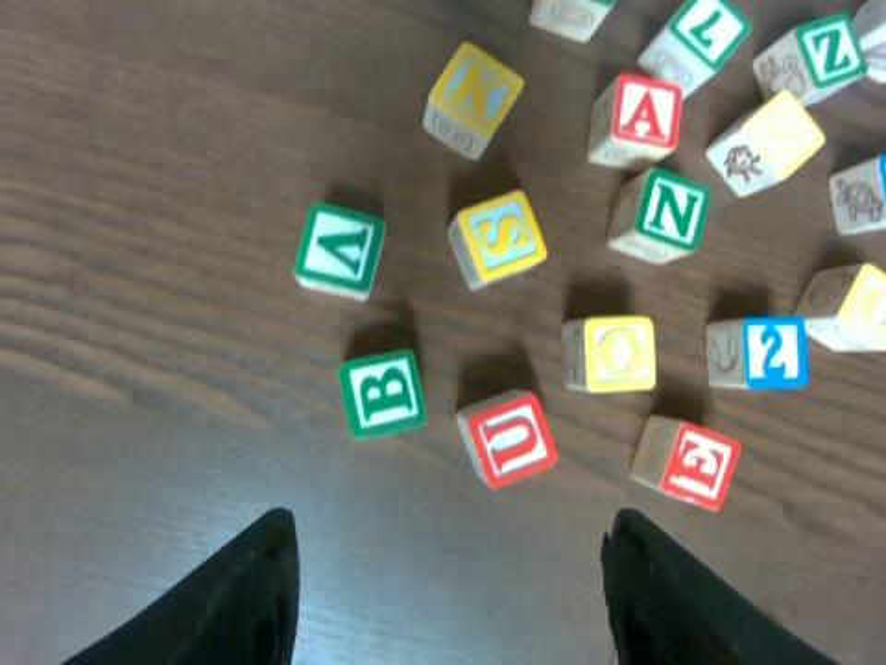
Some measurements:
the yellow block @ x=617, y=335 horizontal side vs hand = right
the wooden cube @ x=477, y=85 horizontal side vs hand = right
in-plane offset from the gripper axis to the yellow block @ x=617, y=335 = 7.0 centimeters right / 3.7 centimeters down
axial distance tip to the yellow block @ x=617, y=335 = 15.0 centimeters
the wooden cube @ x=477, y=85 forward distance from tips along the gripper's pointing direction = 19.1 centimeters
